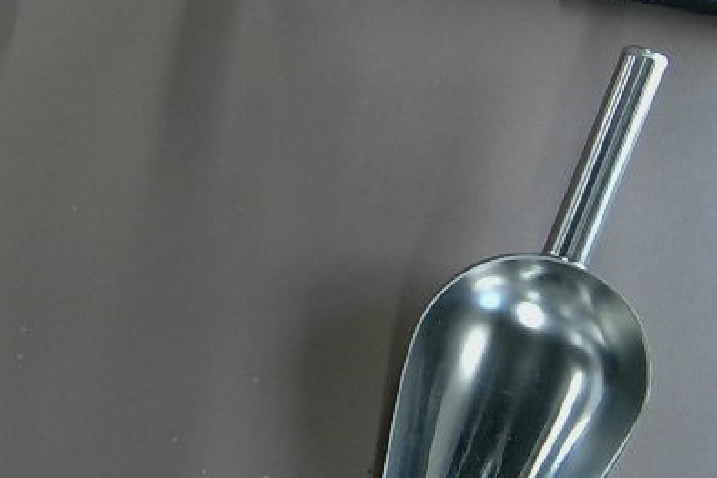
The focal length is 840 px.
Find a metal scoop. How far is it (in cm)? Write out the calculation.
Position in the image: (517, 444)
Edge pixels: (456, 277), (648, 359)
Span in the image = √((648 - 456)² + (359 - 277)²) = 209 px
Real span ≈ 8.2 cm
Distance from the camera = focal length · real span / span in the image = 840 · 8.2 / 209 = 33.0 cm
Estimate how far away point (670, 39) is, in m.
0.406
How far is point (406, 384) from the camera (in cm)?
34.9
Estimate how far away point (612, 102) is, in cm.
34.7
